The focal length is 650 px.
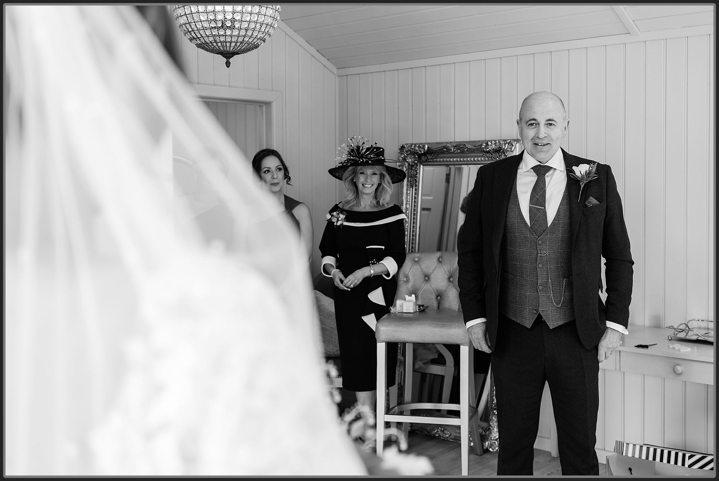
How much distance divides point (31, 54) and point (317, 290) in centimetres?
329

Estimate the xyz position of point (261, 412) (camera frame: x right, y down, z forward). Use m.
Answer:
(-0.13, 0.24, 0.89)

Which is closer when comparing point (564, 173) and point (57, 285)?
point (57, 285)

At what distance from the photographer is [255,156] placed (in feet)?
12.5

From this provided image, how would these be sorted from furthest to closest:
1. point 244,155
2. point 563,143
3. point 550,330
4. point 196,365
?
point 244,155 > point 563,143 > point 550,330 > point 196,365

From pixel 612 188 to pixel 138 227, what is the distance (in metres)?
1.89

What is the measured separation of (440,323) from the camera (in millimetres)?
3139

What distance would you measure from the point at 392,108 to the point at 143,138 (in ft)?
11.3

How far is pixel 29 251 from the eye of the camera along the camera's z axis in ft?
2.93

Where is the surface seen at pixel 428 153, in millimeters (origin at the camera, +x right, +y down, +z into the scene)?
(424, -534, 3980)

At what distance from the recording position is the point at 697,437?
312 cm

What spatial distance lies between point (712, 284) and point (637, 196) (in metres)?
0.56

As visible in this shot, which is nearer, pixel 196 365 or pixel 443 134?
pixel 196 365

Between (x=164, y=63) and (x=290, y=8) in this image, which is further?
(x=290, y=8)

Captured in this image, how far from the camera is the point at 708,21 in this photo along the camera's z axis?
9.91ft

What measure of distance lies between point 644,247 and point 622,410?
85 centimetres

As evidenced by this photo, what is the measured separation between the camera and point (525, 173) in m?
2.41

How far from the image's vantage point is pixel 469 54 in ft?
12.7

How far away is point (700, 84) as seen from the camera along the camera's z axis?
121 inches

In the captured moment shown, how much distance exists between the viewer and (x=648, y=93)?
3.25 metres

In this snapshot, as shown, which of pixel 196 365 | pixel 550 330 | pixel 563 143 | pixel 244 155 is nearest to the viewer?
pixel 196 365

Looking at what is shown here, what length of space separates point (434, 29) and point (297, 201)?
1286mm

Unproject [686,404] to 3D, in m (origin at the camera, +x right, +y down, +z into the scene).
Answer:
(1.60, 0.80, 3.17)
